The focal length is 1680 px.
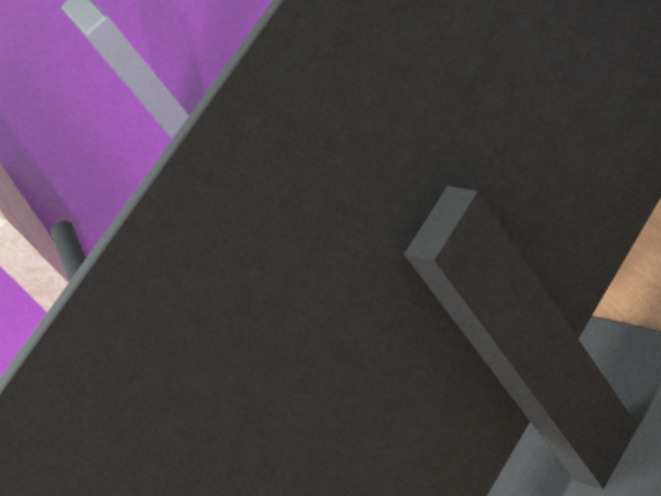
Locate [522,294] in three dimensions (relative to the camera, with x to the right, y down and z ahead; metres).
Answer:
(0.125, 0.030, 1.093)

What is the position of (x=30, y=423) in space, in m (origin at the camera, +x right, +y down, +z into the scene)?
(-0.154, 0.090, 0.861)

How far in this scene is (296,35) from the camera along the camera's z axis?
3.126 ft

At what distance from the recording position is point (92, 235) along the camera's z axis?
2954mm

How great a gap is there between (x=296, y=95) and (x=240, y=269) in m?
0.10

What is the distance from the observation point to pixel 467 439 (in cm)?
111.8

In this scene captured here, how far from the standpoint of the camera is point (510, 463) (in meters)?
1.25

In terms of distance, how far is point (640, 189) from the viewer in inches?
47.90

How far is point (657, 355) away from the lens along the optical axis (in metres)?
1.25

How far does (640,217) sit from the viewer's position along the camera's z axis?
4.010 ft

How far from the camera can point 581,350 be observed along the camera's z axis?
114.9cm

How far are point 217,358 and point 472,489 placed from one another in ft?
0.86

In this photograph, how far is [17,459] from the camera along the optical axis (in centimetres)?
85.8

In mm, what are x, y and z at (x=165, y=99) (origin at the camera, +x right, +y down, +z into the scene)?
(-276, -249, 2831)
